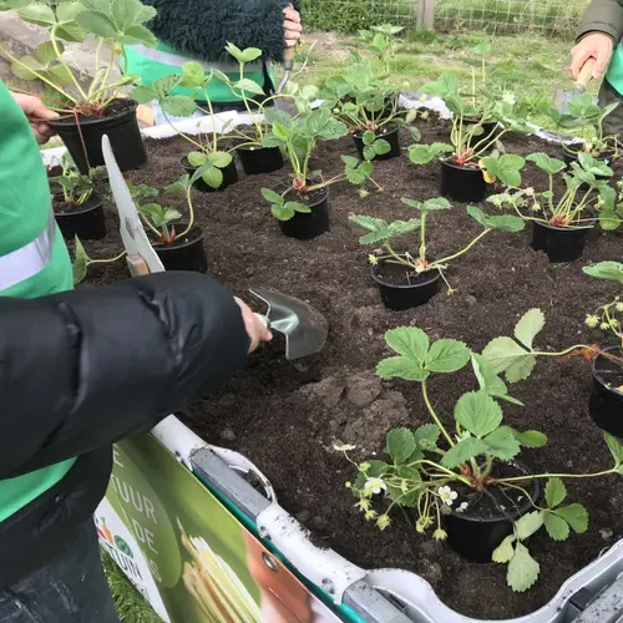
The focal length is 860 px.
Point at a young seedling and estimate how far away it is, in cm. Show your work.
Pixel: (469, 461)
Opposite edges: (376, 371), (583, 531)
Apparent span = sqrt((583 - 376)^2 + (531 - 371)^2) = 262 px
Real span: about 31.0 cm
Depth = focal length * real span / apparent span = 860 * 31.0 / 262 = 101.8 cm
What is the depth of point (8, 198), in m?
0.95
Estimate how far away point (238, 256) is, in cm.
153.0
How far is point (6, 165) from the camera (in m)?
0.94
